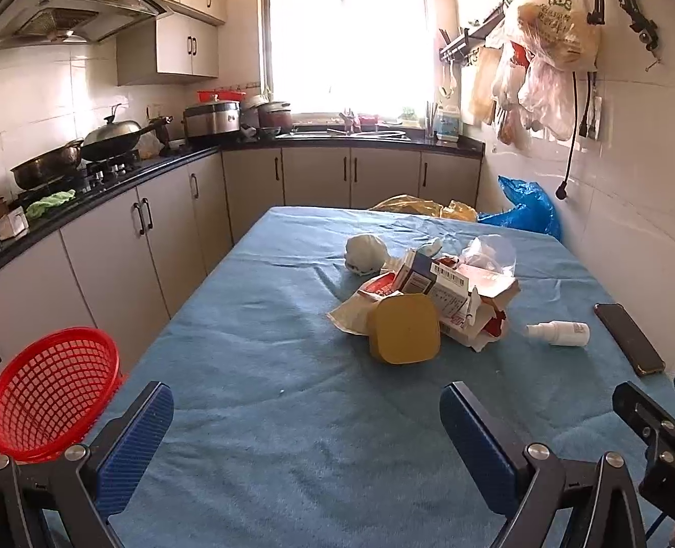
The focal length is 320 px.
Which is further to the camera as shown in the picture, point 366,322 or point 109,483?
point 366,322

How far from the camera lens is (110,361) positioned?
26.4 centimetres

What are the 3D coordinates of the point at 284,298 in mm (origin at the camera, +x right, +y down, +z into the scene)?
(-66, 31, 392)

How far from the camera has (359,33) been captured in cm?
170.7

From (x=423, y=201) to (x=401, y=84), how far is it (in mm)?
1301

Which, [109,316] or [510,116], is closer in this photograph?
[109,316]

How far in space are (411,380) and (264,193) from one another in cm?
160.7

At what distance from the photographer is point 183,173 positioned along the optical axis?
1.270 metres

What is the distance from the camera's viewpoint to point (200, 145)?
154.8 cm

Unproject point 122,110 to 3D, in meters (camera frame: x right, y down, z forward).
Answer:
(-1.199, -0.981, 1.324)

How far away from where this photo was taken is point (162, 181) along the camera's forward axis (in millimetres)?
1118

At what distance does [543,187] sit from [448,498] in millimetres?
1052

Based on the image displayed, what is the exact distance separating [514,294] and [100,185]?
1206mm

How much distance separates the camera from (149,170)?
3.316 ft

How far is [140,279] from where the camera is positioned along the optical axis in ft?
3.388

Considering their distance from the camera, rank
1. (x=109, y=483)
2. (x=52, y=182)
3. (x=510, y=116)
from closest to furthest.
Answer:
1. (x=109, y=483)
2. (x=52, y=182)
3. (x=510, y=116)

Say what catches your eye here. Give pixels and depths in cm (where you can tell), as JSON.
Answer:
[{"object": "clear plastic bag", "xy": [489, 254]}, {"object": "red mesh basket", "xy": [51, 392]}, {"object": "small white spray bottle", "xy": [560, 334], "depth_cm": 31.1}, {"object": "white crumpled ball", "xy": [364, 254], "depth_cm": 43.3}, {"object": "yellow tub", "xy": [404, 329], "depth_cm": 28.3}, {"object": "black phone", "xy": [629, 339]}]

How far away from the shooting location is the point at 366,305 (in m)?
0.324
